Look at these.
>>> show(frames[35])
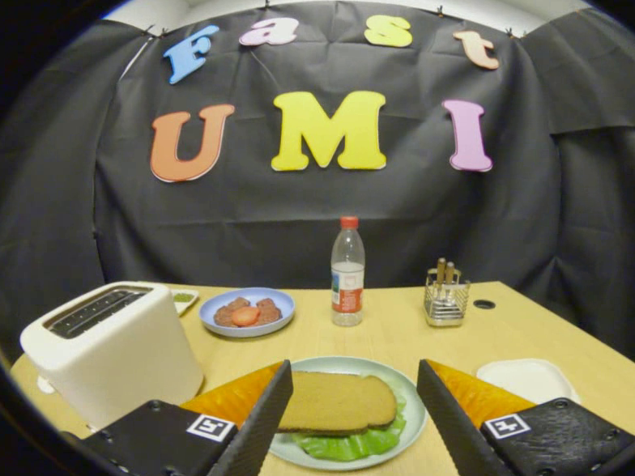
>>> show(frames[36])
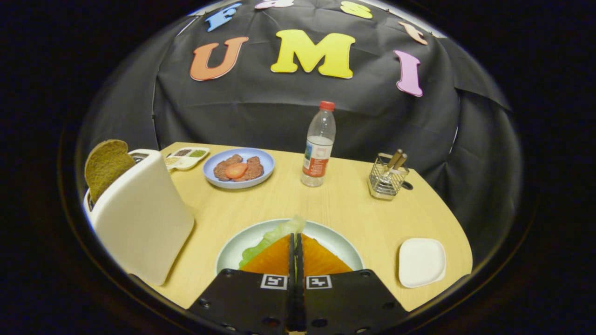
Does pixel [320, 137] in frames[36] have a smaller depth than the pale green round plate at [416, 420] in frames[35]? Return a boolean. False
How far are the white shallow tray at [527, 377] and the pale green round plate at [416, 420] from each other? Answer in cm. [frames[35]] Roughly 18.8 centimetres.
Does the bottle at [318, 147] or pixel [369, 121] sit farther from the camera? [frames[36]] Pixel [369, 121].
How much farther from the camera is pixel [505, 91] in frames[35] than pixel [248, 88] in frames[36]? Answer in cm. 12.7 centimetres.
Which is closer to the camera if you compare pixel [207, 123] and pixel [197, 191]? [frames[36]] Pixel [197, 191].
